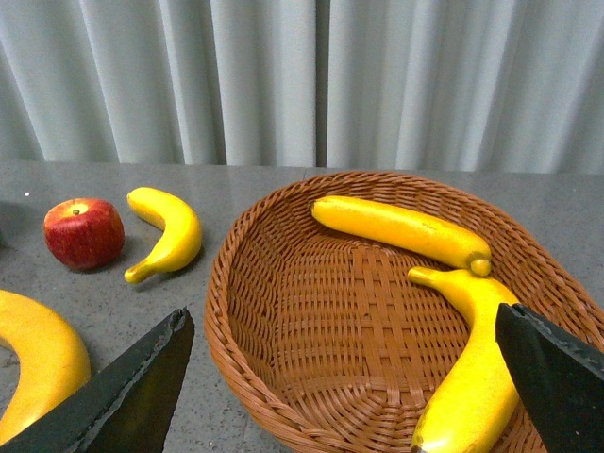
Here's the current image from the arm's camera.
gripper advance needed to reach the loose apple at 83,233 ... 0.231 metres.
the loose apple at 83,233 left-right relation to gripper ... Left.
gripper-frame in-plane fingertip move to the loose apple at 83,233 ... Left: 0.218 metres, down: 0.111 metres.
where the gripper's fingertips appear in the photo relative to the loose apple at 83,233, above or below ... Below.
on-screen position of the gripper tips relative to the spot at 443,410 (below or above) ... Above.
